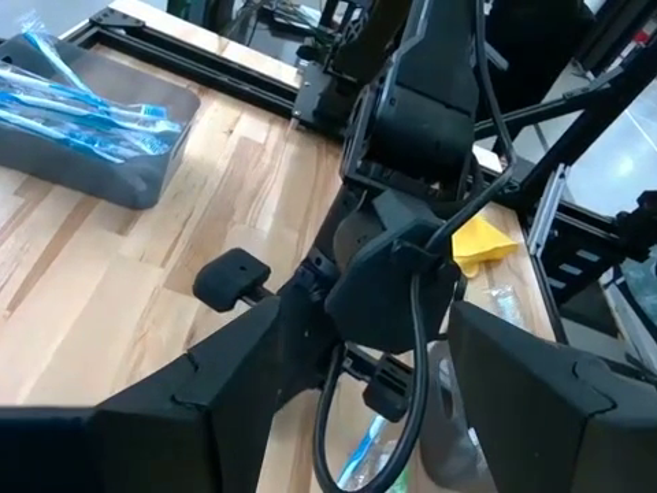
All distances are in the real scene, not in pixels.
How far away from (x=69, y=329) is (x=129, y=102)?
272mm

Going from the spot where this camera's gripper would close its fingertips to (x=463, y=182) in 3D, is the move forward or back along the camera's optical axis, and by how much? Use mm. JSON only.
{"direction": "forward", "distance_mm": 173}

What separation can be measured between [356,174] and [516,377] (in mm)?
199

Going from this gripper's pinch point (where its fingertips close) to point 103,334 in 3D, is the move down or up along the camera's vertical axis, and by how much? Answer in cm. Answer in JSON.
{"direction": "down", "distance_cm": 5.4}

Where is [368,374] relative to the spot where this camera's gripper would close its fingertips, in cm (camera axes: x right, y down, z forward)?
(2.0, 7.4, 21.6)

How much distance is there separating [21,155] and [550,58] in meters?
1.825

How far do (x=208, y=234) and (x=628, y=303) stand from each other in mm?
2611

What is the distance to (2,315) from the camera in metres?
0.350

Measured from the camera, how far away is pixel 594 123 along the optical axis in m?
0.659

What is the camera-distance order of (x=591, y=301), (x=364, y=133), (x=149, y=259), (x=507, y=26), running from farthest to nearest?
(x=591, y=301) → (x=507, y=26) → (x=149, y=259) → (x=364, y=133)

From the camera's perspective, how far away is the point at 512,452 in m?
0.077

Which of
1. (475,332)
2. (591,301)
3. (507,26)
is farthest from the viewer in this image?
(591,301)

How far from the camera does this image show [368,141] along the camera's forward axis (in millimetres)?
269

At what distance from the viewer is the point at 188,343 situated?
15.54 inches

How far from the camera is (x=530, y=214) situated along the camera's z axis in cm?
76.9

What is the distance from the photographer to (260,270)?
1.189ft

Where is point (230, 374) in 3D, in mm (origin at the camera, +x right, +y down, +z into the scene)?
(-15, 20, 68)

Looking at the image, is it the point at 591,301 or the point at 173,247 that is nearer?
the point at 173,247

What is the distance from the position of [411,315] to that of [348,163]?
97mm

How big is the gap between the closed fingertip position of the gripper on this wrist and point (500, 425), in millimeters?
38

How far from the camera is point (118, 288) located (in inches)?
15.94

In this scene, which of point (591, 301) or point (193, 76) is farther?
point (591, 301)

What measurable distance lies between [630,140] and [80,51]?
173.79 inches

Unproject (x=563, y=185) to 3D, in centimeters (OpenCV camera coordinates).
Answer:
(38.3, -9.9, 72.0)

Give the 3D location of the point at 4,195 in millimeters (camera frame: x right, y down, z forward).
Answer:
(-312, -49, 423)

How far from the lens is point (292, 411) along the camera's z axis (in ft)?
1.268

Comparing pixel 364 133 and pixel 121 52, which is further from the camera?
pixel 121 52
